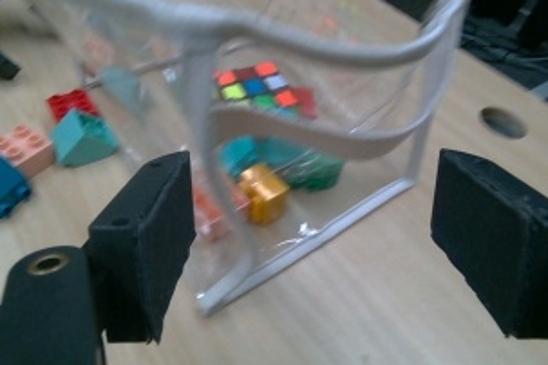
In this image, the depth of the orange brick located at [263, 194] is roughly 26.8 cm.
To fit around the orange brick located at [263, 194], the fingers should spread 2.9 cm.
From one end to the other, the orange brick located at [263, 194] is roughly 4.3 cm.
